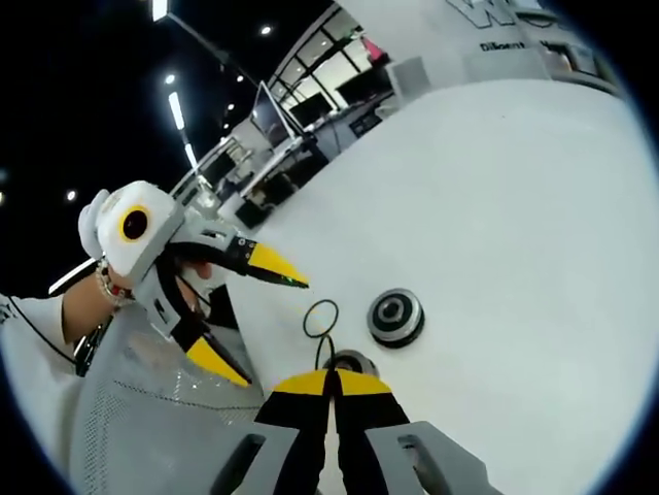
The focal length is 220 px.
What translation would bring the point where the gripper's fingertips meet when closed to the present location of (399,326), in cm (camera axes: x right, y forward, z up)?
(4.1, 1.4, 1.8)

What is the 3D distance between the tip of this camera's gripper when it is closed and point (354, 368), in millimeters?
22

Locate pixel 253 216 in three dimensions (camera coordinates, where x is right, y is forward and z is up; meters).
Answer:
(-1.314, 3.409, 0.762)

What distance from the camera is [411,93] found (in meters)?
1.171

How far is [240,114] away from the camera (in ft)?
12.143

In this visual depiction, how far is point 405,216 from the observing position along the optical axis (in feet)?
0.808

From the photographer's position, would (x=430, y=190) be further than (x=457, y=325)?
Yes

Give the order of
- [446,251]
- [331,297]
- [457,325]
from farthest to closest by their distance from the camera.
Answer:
[331,297] > [446,251] > [457,325]

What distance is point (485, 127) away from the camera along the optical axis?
271 mm

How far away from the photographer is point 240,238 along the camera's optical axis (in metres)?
0.163

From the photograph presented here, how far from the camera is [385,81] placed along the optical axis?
6.145ft

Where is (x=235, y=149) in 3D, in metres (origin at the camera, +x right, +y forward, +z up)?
(-2.207, 4.104, 2.554)

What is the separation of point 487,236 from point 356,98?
329.5 cm

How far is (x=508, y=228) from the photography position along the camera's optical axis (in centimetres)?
14.7

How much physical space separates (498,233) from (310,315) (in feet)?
0.674

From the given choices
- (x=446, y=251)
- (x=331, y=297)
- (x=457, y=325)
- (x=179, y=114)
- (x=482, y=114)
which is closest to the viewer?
(x=457, y=325)

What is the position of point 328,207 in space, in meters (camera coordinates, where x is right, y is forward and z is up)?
(-0.007, 0.391, 0.099)

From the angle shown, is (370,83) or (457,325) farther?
(370,83)

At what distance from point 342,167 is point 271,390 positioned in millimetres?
503

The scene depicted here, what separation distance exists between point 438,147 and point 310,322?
0.348m

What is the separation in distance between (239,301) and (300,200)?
0.295 meters

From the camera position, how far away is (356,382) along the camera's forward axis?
0.284 ft

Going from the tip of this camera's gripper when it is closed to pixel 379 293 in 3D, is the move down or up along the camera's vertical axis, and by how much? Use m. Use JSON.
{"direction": "up", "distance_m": 0.033}

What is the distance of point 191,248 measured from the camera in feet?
0.514

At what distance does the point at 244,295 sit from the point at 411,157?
388 millimetres

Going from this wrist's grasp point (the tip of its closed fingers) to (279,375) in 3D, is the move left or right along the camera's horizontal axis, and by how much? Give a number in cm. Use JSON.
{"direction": "left", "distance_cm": 5.7}

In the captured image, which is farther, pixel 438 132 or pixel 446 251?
pixel 438 132
